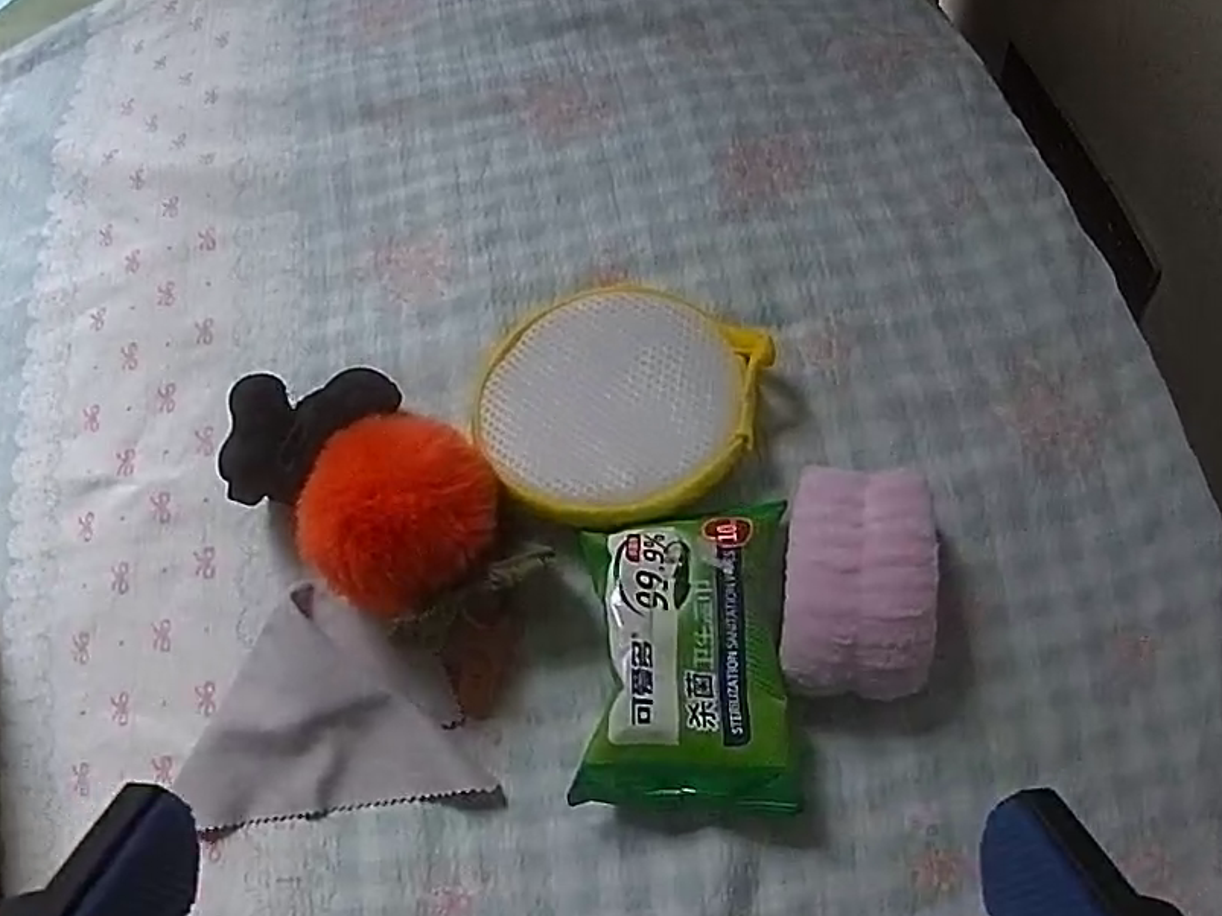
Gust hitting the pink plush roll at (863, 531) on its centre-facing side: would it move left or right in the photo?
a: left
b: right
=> b
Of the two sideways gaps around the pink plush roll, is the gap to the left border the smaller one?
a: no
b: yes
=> a
